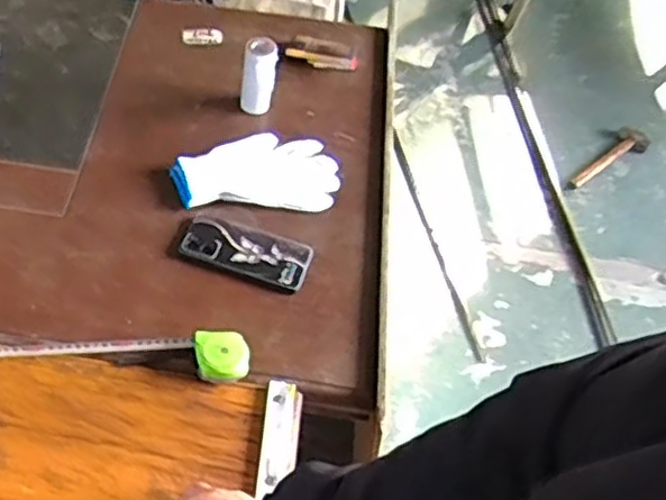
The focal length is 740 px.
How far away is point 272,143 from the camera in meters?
1.02

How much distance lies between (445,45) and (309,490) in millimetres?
2166

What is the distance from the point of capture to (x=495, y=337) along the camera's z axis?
1.87 metres

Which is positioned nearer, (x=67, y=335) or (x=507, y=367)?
(x=67, y=335)

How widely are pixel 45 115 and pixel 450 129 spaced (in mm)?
1483

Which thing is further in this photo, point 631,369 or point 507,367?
point 507,367

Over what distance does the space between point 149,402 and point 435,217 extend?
55.54 inches

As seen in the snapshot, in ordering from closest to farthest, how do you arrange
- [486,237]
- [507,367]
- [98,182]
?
[98,182], [507,367], [486,237]

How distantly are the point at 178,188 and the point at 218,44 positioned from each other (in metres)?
0.32

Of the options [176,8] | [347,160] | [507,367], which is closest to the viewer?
[347,160]

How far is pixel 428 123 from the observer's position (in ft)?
7.53

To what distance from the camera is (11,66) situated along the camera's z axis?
1.07 meters

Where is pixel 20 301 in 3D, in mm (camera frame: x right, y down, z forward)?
(-364, 59, 819)

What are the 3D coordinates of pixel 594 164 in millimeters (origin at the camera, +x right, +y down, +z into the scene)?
(711, -229, 2265)

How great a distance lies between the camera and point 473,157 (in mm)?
2266

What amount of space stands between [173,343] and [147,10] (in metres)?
0.64

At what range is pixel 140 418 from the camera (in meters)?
0.77

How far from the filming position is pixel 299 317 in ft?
2.93

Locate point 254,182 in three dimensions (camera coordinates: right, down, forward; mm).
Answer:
(-105, -87, 976)

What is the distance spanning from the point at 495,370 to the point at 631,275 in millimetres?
502

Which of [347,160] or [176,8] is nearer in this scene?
[347,160]

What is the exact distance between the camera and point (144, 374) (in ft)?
2.61

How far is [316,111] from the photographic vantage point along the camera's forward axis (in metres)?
1.10
